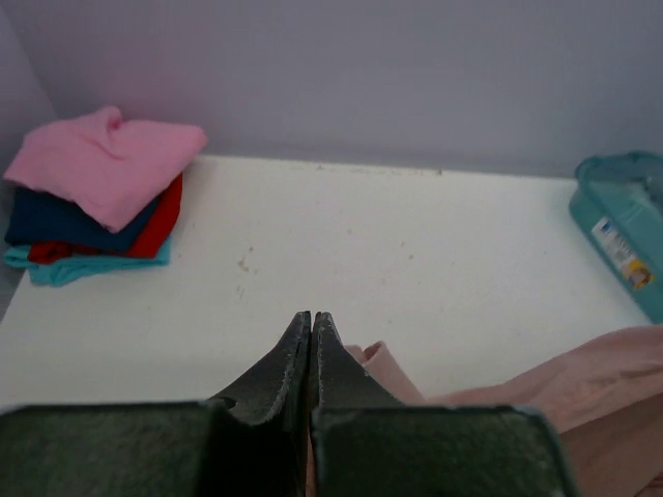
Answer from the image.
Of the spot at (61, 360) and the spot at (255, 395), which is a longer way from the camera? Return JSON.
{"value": "spot at (61, 360)"}
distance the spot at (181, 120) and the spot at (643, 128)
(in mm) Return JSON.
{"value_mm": 851}
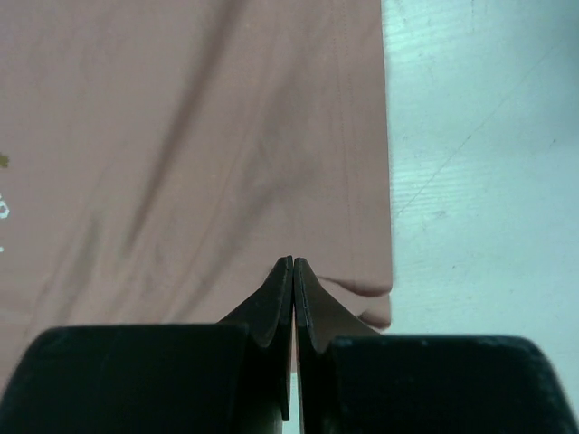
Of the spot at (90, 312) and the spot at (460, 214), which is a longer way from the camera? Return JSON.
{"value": "spot at (90, 312)"}
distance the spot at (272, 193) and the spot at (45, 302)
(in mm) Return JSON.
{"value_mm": 203}
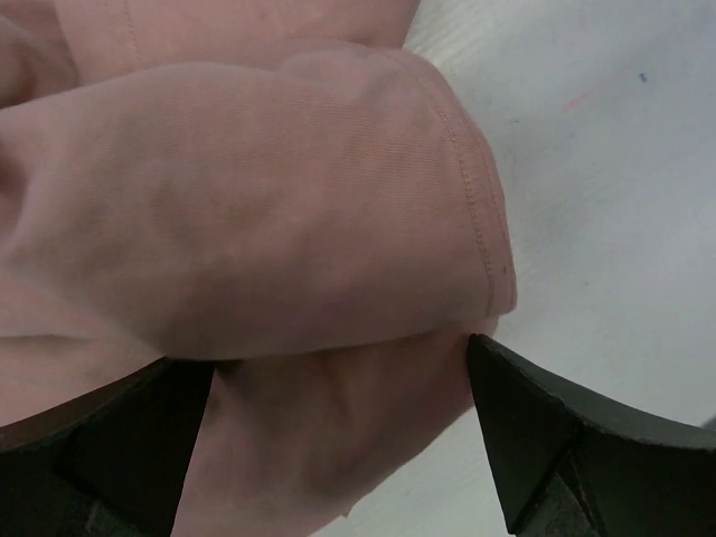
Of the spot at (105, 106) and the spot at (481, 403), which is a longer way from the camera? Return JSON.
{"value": "spot at (481, 403)"}
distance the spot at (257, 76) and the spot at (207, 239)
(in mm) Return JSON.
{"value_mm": 43}
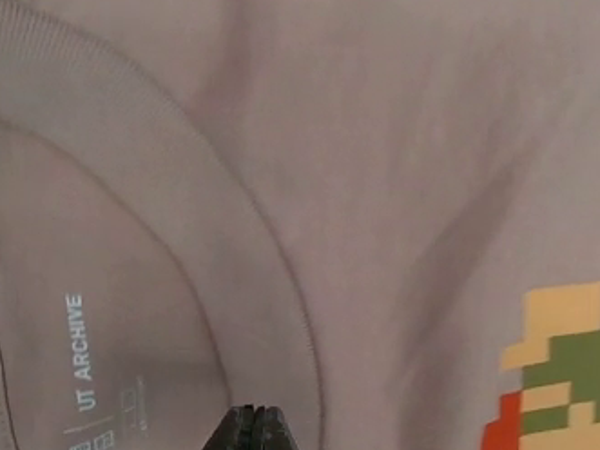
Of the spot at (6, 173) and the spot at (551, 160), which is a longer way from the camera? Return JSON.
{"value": "spot at (551, 160)"}
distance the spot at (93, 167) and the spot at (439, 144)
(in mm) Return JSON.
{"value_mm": 76}
